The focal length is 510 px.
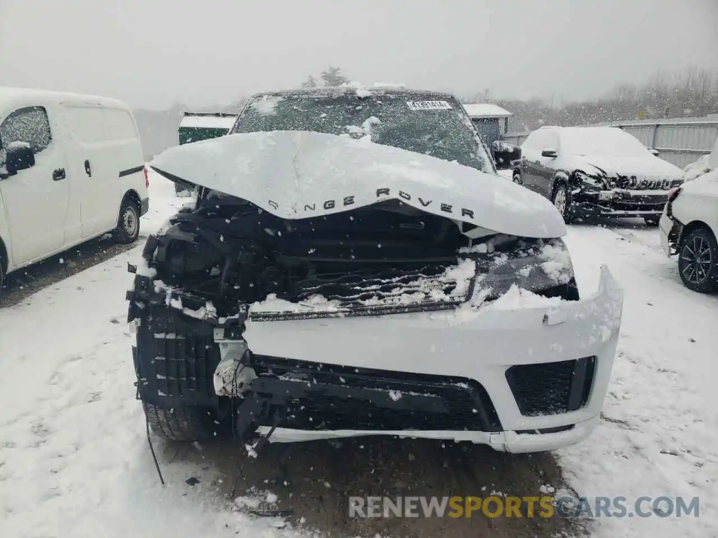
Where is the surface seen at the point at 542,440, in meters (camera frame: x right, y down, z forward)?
(0.75, 0.70, 2.10)

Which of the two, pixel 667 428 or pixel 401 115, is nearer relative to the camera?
pixel 667 428

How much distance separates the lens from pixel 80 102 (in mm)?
6230

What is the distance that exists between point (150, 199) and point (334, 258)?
11022 mm

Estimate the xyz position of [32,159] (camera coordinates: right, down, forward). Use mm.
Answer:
(-3128, -1052, 4898)

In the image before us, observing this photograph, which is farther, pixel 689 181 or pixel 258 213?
pixel 689 181

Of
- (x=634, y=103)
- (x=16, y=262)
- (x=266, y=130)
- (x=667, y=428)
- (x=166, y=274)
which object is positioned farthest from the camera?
(x=634, y=103)

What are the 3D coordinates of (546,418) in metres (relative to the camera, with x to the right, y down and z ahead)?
(0.77, 0.61, 2.10)

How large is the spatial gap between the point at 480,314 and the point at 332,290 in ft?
2.00

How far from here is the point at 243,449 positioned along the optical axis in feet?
8.87

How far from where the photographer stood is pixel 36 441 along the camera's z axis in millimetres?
2801

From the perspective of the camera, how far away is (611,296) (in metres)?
2.17

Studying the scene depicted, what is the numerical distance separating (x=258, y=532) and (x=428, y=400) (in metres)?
0.94

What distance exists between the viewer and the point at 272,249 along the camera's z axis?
2.41 m

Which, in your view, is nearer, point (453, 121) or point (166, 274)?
point (166, 274)

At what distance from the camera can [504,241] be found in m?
2.44

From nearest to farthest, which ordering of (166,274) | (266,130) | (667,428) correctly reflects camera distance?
(166,274)
(667,428)
(266,130)

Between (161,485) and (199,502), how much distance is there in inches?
10.0

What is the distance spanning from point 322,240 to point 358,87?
6.63 ft

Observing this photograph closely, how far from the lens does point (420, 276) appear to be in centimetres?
220

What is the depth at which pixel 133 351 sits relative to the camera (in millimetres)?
2346

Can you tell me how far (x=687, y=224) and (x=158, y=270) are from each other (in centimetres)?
538

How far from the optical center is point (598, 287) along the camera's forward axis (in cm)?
218
